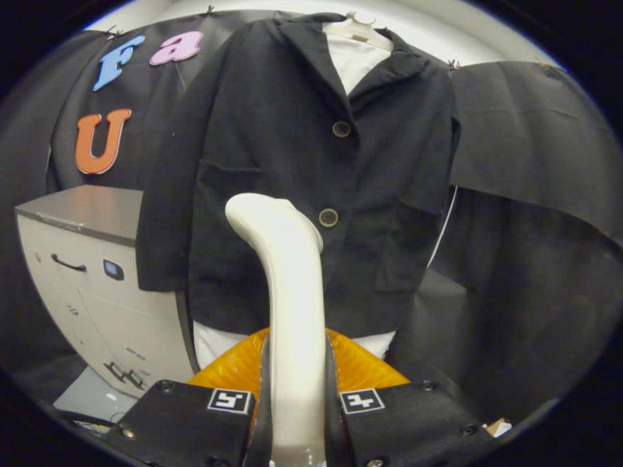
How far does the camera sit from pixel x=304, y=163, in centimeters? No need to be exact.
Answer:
26 centimeters
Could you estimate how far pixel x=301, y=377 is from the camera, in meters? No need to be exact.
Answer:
0.09 meters
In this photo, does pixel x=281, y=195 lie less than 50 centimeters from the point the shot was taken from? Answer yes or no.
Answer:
yes
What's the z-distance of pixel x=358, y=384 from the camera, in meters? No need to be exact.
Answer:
0.08 meters
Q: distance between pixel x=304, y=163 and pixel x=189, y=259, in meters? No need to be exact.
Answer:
0.19 meters
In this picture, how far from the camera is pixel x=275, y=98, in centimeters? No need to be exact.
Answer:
23 centimeters
